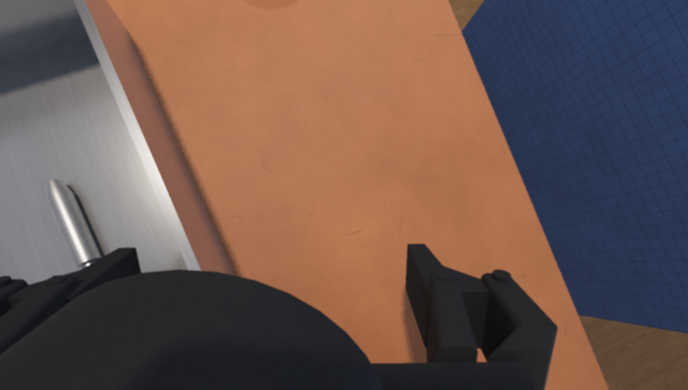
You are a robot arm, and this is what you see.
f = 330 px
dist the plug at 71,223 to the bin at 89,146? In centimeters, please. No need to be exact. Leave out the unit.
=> 4
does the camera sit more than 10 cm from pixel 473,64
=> Yep.
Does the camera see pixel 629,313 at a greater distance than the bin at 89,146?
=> Yep.
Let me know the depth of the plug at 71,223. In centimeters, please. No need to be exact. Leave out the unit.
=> 13
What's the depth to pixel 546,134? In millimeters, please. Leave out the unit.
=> 567
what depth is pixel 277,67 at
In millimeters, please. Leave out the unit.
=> 172
